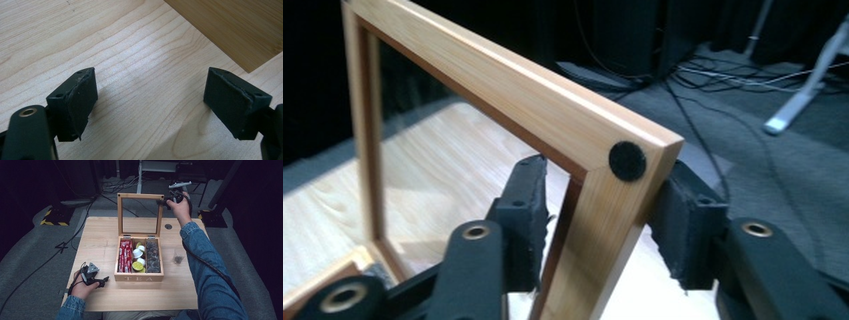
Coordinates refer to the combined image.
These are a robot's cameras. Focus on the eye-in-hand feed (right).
Please tell me the depth of the lid at (505, 105) as seen from the camera. A rough figure will do. Reply in plain English. -> 0.1 metres, roughly.
What's farther from the viewpoint: the surface at (729, 19) or the surface at (802, 134)? Reply in plain English. -> The surface at (729, 19) is more distant.
If I'm looking through this camera, how far away is the surface at (780, 41)? A rough figure will do. Reply in plain English. -> That's 1.6 metres.
how far is it the lid at (505, 105) to the surface at (737, 20)
A rough figure will do. Reply in plain English. -> 2.1 metres
Range to the surface at (702, 23)? A rough figure will do. Reply in plain English. -> Around 1.7 metres.
I want to know how far the surface at (802, 134) is from the surface at (749, 185). A rough figure will do. Reply in plain English. -> 0.4 metres
